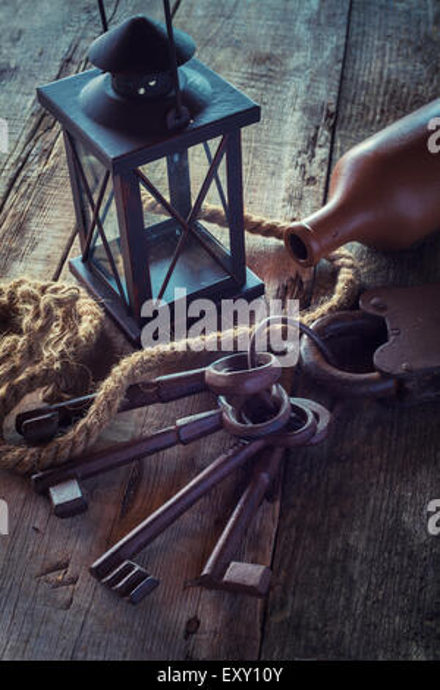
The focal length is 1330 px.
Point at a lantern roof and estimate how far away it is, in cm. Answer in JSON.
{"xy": [140, 47], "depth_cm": 58.6}
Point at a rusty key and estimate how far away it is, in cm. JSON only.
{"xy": [156, 394], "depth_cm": 61.3}
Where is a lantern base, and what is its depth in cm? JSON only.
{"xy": [128, 317], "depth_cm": 66.4}
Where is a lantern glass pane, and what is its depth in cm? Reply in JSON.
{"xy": [169, 232], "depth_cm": 65.4}
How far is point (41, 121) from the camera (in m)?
0.805
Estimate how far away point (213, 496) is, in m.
0.594
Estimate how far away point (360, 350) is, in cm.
64.6
